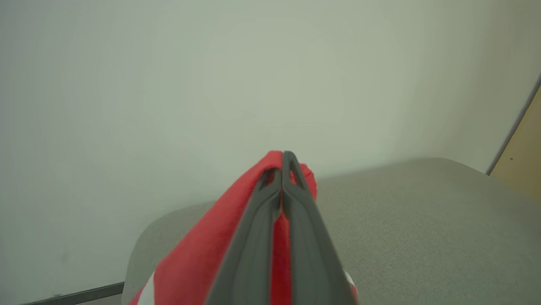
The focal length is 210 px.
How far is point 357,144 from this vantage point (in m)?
0.54

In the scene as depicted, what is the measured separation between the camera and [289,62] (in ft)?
1.23

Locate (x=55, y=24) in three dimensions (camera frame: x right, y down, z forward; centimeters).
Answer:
(-29.8, -17.8, 26.5)

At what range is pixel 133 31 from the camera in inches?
11.54

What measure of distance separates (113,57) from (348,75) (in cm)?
41.3

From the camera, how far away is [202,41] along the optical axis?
1.058ft

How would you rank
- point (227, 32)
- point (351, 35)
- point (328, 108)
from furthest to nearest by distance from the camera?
1. point (328, 108)
2. point (351, 35)
3. point (227, 32)

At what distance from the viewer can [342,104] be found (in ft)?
1.49

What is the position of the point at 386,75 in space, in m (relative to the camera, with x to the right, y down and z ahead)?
(0.252, -0.170, 0.454)

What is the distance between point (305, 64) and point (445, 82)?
1.323 ft

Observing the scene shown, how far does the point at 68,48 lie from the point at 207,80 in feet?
0.66

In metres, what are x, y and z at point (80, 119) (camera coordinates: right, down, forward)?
(-0.321, -0.056, 0.338)

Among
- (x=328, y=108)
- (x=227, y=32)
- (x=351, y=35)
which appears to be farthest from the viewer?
(x=328, y=108)

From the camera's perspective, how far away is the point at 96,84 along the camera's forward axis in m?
0.32

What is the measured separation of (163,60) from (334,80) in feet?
1.02

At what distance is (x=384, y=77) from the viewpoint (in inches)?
17.89

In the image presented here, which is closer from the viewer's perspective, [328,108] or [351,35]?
[351,35]

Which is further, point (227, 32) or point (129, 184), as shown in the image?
point (129, 184)

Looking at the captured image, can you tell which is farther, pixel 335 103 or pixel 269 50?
pixel 335 103

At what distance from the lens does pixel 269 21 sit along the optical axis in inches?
12.94

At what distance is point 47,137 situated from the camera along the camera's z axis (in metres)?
0.33

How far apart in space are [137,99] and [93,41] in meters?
0.10

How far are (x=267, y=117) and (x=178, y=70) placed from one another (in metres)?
0.18
